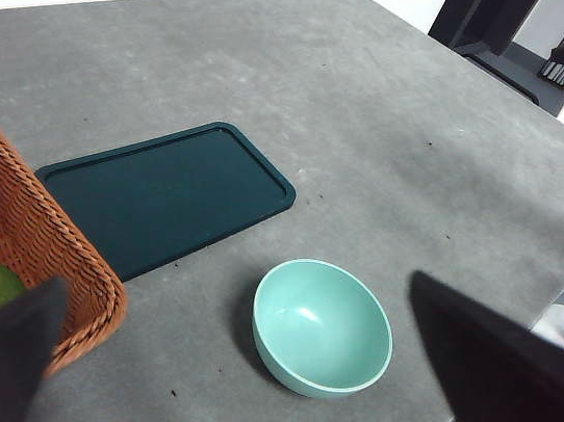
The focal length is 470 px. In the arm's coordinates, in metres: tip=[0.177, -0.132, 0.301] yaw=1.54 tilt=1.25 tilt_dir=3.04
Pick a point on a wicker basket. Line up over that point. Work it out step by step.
Wicker basket: pixel (27, 234)
Where the gripper would land: below the image
Error right in the image ≈ -0.148 m
Error up in the image ≈ 0.223 m
Image right, in the arm's axes = (cos(yaw), sin(yaw)) = (cos(1.54), sin(1.54)) = (0.031, 1.000)
Image up, in the arm's axes = (-sin(yaw), cos(yaw)) = (-1.000, 0.031)
Move = error right × image right + error up × image up = -0.148 × (0.031, 1.000) + 0.223 × (-1.000, 0.031) = (-0.228, -0.141) m
Target = tip + move = (0.177, -0.132) + (-0.228, -0.141) = (-0.051, -0.273) m
Distance to move = √((-0.228)² + (-0.141)²) = 0.268 m
Already lined up (within 0.02 m)? 0.268 ≥ 0.02, so no
